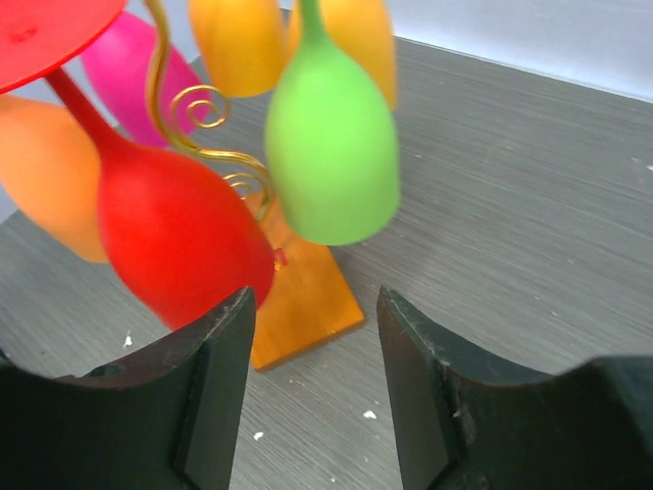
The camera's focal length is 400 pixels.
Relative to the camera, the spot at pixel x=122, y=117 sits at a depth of 333 mm.
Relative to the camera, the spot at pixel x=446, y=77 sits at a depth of 588 mm.
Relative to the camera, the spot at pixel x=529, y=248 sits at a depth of 428 mm.
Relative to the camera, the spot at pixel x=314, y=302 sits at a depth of 415 mm.
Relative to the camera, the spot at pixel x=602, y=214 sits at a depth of 434 mm.
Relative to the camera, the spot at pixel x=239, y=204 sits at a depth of 218 mm.
